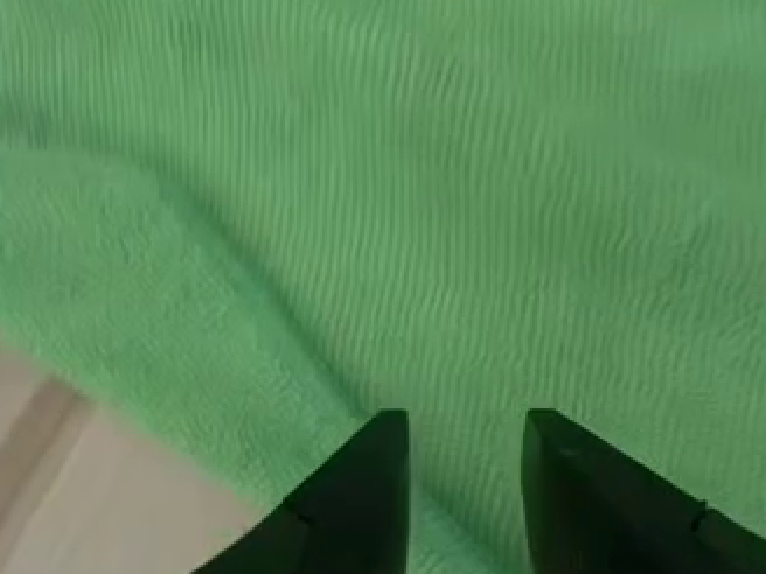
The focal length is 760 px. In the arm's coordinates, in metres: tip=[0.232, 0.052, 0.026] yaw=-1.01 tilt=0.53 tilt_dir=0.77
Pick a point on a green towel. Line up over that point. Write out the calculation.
Green towel: pixel (655, 164)
Spot straight below the gripper: (465, 457)
Gap right in the image: about 0.037 m
Gap up in the image: about 0.053 m
Image right, in the arm's axes = (cos(yaw), sin(yaw)) = (cos(-1.01), sin(-1.01)) = (0.532, -0.847)
Image up, in the arm's axes = (-sin(yaw), cos(yaw)) = (0.847, 0.532)
Move = gap right * image right + gap up * image up = 0.037 * (0.532, -0.847) + 0.053 * (0.847, 0.532) = (0.065, -0.003) m
Target = tip + move = (0.232, 0.052) + (0.065, -0.003) = (0.297, 0.049) m
Distance to move = sqrt(0.065^2 + (-0.003)^2) = 0.065 m
Lined up to begin with (within 0.02 m)? 0.065 >= 0.02, so no
